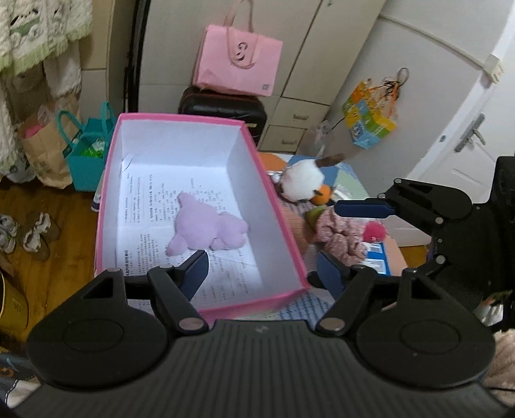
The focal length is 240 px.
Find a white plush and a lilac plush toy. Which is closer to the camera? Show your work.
White plush: pixel (301, 179), depth ≈ 41.6 cm
Lilac plush toy: pixel (201, 228), depth ≈ 31.5 cm
Comparison: 31.5 < 41.6
Closer to the camera: lilac plush toy
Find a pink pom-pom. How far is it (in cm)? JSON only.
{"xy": [374, 232], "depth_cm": 42.0}
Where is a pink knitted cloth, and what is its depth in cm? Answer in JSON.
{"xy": [340, 234], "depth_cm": 37.9}
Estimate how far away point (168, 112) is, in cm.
101.0
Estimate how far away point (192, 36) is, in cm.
76.7
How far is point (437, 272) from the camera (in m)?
0.12
